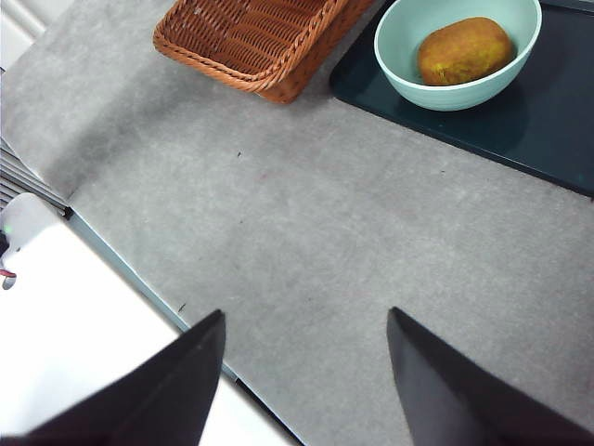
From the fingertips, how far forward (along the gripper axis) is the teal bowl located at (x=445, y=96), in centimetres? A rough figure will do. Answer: About 21 cm.
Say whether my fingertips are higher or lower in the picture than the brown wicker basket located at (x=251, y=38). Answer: Lower.
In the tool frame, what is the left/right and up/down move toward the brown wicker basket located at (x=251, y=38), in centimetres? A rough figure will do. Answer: Left 6 cm, up 9 cm.
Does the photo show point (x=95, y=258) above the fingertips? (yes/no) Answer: Yes.
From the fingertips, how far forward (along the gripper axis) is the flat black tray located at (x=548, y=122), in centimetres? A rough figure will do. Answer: About 22 cm.
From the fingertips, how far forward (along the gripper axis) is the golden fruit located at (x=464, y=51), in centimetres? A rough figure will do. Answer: About 24 cm.
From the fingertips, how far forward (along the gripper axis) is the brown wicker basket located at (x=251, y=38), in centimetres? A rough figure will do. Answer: About 42 cm.
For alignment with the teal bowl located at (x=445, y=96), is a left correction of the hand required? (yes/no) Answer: No.
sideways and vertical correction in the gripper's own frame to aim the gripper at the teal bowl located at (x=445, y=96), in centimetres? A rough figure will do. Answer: Right 10 cm, up 5 cm.
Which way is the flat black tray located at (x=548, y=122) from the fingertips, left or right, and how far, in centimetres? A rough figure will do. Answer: Right 19 cm.
